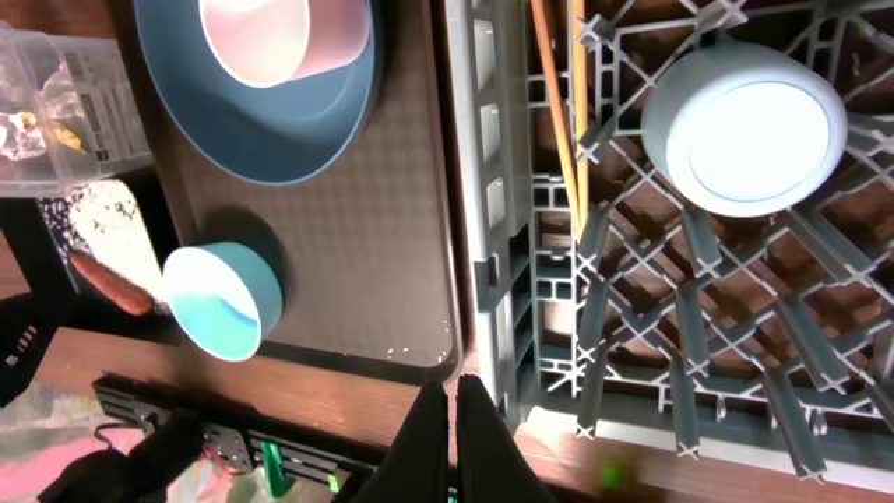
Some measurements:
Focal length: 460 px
In standard image pixel coordinates, would the check x(the wooden chopstick at (551,76)) < x(the cup at (225,294)) pass?
Answer: no
If the cup at (225,294) is to end up where the wooden chopstick at (551,76) is now, must it go right or left in the camera view?
Answer: right
In 'the wooden chopstick at (551,76) is ___ the camera than the cup at (225,294)', which phrase, farther from or closer to, would make the sentence wrong?
Answer: farther from
If the image is read out row by row starting from the top, is the cup at (225,294) reached after the wooden chopstick at (551,76)?
Answer: yes
